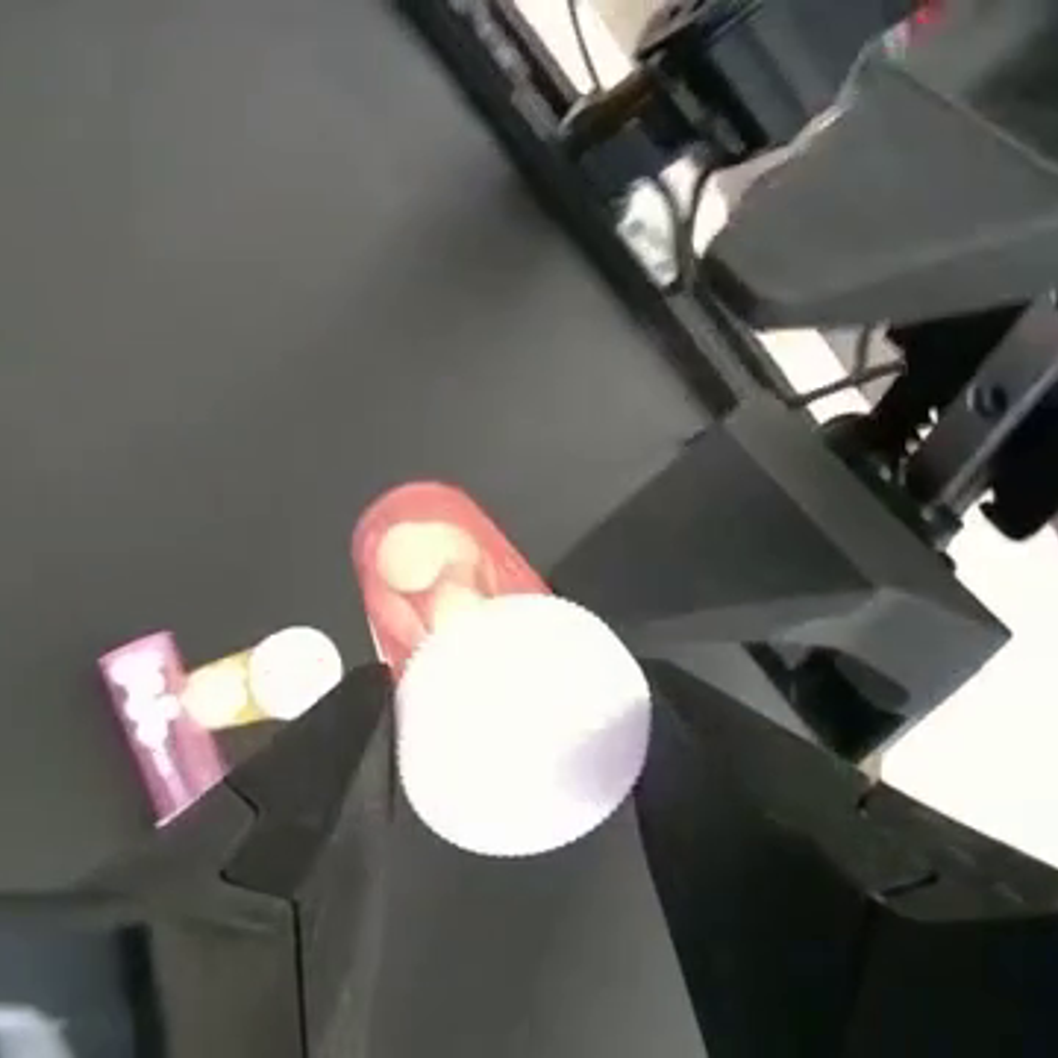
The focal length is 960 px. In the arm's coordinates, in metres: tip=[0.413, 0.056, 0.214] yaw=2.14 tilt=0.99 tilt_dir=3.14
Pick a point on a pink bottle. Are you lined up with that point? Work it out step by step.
Pink bottle: at (521, 724)
Going straight down, the gripper lands at: (507, 696)
Offset right in the picture: about -0.007 m
Offset up in the picture: about -0.006 m
Picture right, in the arm's axes = (cos(yaw), sin(yaw)) = (cos(2.14), sin(2.14)) = (-0.539, 0.842)
Picture up, in the arm's axes = (-sin(yaw), cos(yaw)) = (-0.842, -0.539)
Move = offset right * picture right + offset up * picture up = -0.007 * (-0.539, 0.842) + (-0.006) * (-0.842, -0.539) = (0.009, -0.003) m
Goal = tip + move = (0.413, 0.056) + (0.009, -0.003) = (0.422, 0.053) m
Distance to move = sqrt(0.009^2 + (-0.003)^2) = 0.009 m
Lined up (within 0.02 m)? 0.009 < 0.02, so yes
